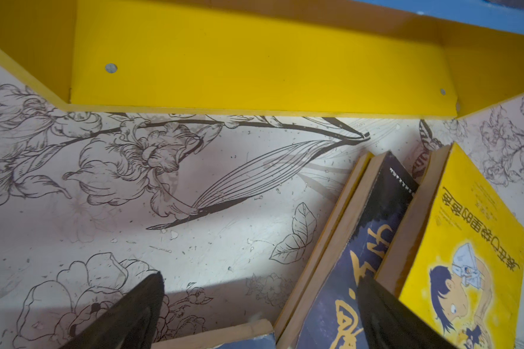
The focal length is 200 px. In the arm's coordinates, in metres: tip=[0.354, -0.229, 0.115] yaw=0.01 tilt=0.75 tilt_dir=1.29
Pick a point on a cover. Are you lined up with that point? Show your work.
Cover: pixel (332, 333)
Where the gripper would land if it went straight down: (229, 257)
Error right in the image ≈ 0.076 m
Error up in the image ≈ -0.050 m
Image right, in the arm's axes = (cos(yaw), sin(yaw)) = (cos(0.01), sin(0.01)) = (1.000, 0.010)
Image up, in the arm's axes = (-sin(yaw), cos(yaw)) = (-0.010, 1.000)
Move = error right × image right + error up × image up = 0.076 × (1.000, 0.010) + (-0.050) × (-0.010, 1.000) = (0.076, -0.049) m
New position = tip + move = (0.354, -0.229) + (0.076, -0.049) = (0.430, -0.278) m
Distance to move = √(0.076² + (-0.049)²) = 0.090 m
Lined up (within 0.02 m)? 0.090 ≥ 0.02, so no
